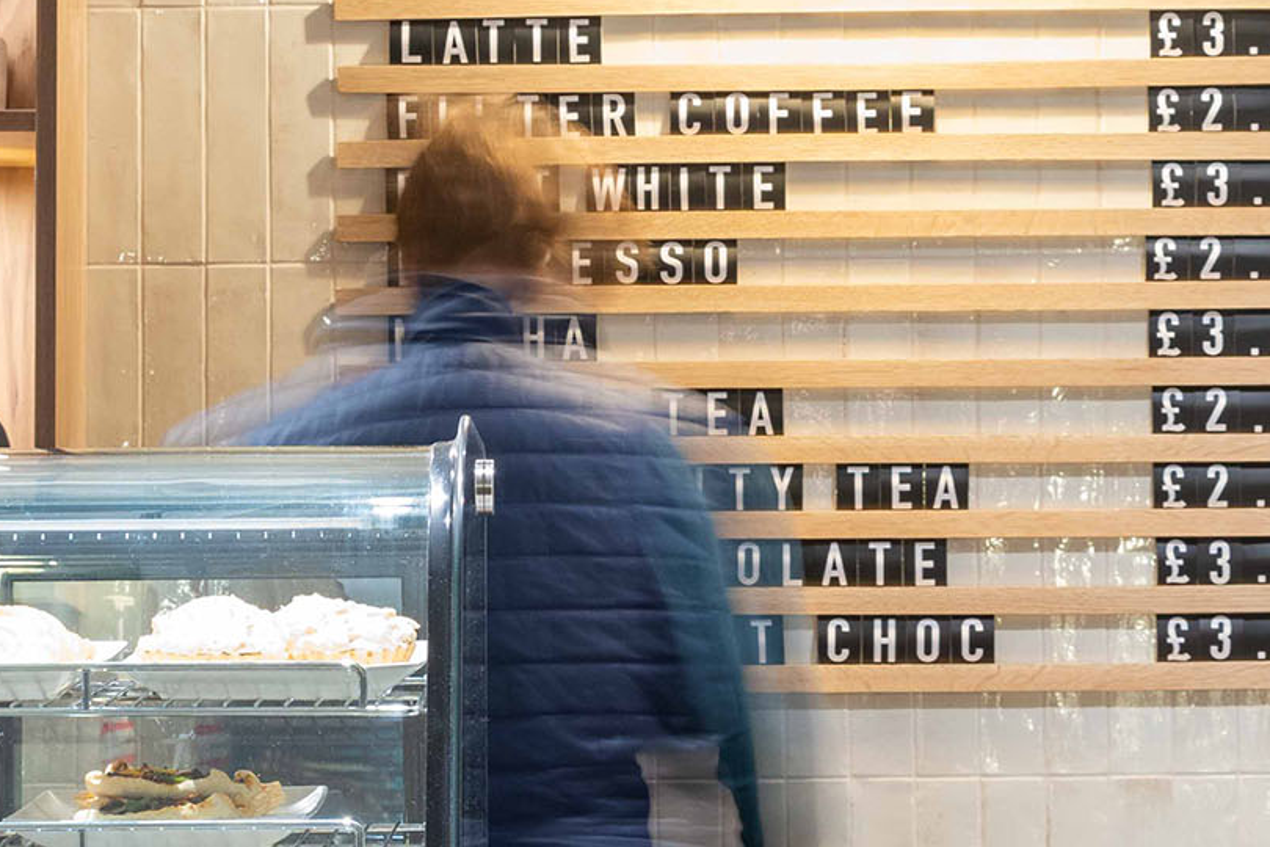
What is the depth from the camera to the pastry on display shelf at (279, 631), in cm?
293.4
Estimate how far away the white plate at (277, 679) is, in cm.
293.0
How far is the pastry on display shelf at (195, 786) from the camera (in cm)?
293.4
